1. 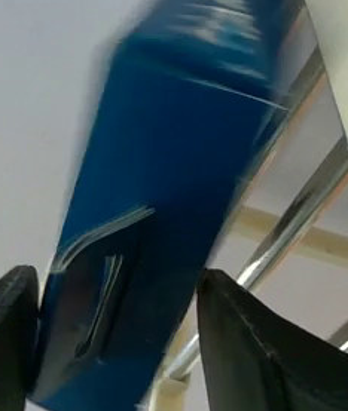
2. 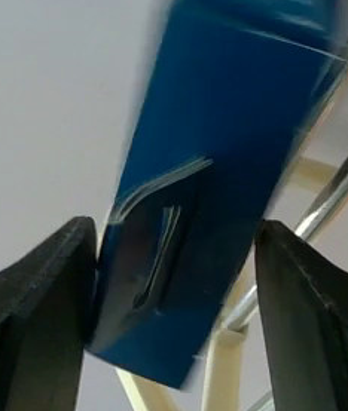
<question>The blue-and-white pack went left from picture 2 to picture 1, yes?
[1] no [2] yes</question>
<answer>2</answer>
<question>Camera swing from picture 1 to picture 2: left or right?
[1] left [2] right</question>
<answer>1</answer>
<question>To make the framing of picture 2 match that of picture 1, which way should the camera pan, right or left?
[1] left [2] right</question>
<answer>2</answer>
